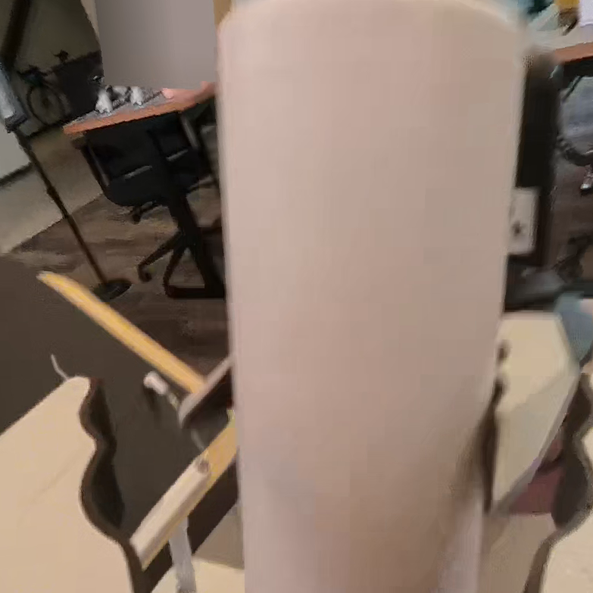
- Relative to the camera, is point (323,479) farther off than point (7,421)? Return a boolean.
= false
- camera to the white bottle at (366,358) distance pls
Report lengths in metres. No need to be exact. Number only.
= 0.13
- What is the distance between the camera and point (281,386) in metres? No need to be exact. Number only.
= 0.14
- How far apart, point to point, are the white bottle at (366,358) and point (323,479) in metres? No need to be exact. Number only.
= 0.03
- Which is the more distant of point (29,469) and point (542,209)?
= point (542,209)
